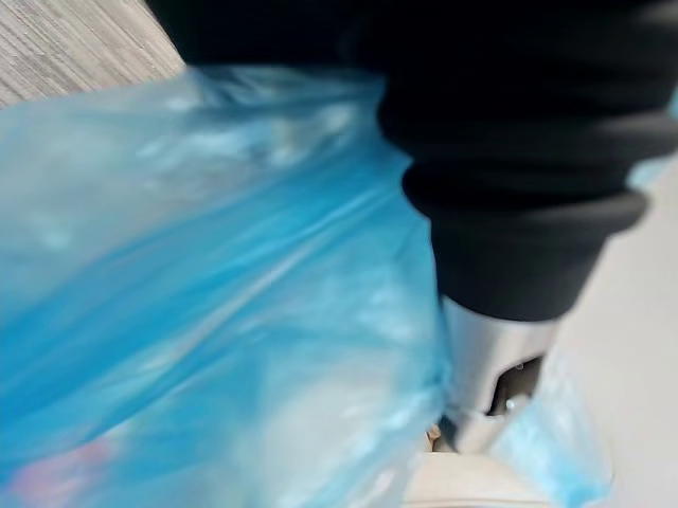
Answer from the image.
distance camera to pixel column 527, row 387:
3.0 inches.
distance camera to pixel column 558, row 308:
3.5 inches.
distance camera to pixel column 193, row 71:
3.1 inches.
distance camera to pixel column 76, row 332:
6.3 inches.
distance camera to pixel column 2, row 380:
6.0 inches.
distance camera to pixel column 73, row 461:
4.7 inches.
